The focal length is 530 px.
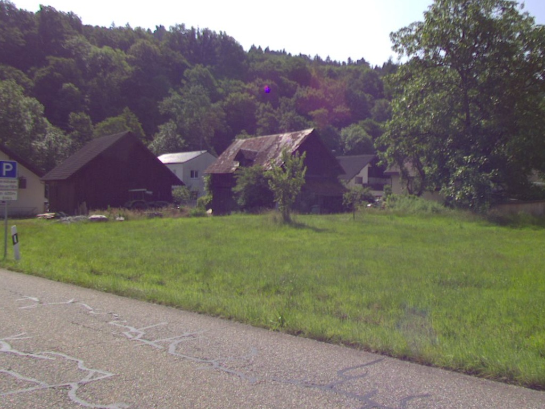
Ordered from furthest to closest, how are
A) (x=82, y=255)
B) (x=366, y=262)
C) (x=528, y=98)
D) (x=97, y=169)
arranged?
(x=97, y=169)
(x=528, y=98)
(x=82, y=255)
(x=366, y=262)

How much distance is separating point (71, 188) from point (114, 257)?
102ft

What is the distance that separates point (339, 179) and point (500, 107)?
1590 cm

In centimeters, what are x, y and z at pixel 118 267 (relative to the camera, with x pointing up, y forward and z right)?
(-175, 1575, -440)

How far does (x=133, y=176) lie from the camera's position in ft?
158

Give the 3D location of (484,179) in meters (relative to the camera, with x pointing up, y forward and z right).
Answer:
(1.56, 33.28, 13.67)

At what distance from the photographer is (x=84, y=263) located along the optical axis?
1669 cm

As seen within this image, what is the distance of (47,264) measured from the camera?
17451mm

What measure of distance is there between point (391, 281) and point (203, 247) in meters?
10.5

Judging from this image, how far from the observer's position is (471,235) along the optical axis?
24904 millimetres

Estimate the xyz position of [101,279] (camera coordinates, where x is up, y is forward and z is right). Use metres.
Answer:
(-1.89, 14.28, -4.43)

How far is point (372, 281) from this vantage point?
11381mm

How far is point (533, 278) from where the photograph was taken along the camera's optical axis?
37.3ft

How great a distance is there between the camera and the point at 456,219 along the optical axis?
33.6 m

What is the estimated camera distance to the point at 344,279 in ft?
39.2

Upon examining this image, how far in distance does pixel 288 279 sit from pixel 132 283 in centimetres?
442

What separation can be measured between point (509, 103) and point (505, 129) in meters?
2.82

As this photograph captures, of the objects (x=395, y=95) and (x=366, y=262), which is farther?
(x=395, y=95)

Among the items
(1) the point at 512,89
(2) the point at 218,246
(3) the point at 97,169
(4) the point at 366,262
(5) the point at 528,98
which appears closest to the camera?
(4) the point at 366,262

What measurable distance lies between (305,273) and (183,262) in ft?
15.1

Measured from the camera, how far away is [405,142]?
43293 millimetres

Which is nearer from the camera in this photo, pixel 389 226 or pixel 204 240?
pixel 204 240

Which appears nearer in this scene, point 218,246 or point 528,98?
point 218,246
